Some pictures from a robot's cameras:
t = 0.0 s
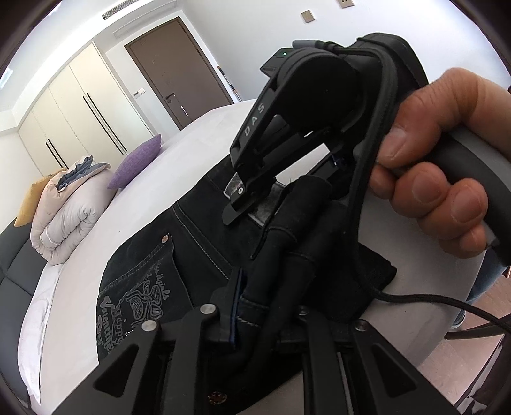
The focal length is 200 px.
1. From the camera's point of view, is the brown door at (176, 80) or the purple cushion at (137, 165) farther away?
brown door
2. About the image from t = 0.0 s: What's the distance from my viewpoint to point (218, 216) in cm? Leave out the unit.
19.1
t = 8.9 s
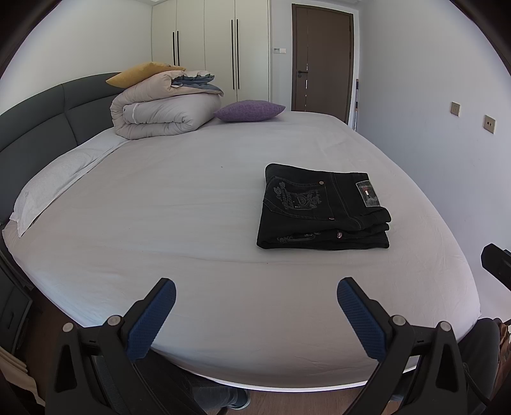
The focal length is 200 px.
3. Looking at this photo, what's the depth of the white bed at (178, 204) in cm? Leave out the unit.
45.6
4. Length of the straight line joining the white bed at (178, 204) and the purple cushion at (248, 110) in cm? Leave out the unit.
95.7
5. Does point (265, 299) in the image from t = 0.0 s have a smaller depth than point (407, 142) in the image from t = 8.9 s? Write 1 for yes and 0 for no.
1
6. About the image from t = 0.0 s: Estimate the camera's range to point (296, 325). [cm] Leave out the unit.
7.4
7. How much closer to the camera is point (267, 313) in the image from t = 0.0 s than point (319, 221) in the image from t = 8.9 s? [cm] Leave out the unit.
26.0
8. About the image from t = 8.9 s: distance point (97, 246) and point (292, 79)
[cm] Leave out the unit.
351.9
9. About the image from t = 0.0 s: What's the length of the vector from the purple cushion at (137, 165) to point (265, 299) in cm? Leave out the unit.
122.6
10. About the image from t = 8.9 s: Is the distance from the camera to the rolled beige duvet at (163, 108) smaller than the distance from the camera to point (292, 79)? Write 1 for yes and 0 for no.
1
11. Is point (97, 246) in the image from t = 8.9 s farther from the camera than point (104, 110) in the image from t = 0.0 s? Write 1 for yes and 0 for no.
0
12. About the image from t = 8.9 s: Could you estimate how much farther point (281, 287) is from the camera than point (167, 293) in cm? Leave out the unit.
17.5
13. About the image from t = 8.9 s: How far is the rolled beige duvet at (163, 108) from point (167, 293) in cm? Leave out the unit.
123.4
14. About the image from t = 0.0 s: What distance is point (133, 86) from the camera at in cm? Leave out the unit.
210.6
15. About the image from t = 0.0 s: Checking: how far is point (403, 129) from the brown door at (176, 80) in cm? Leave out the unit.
358.7
